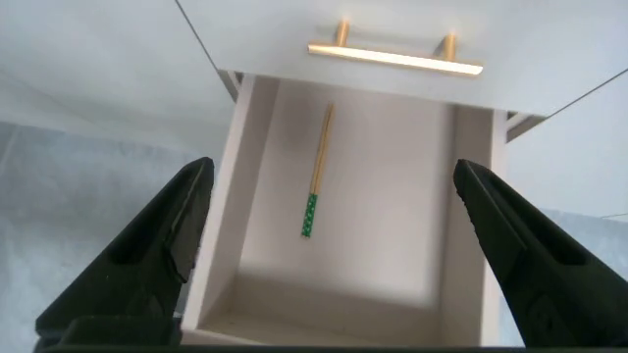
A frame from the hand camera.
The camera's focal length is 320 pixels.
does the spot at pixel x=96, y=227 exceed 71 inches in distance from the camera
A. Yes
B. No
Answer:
B.
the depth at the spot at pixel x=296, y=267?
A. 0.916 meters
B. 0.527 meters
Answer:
B.
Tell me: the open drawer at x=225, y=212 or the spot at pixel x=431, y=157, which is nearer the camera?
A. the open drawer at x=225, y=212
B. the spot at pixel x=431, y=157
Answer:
A.
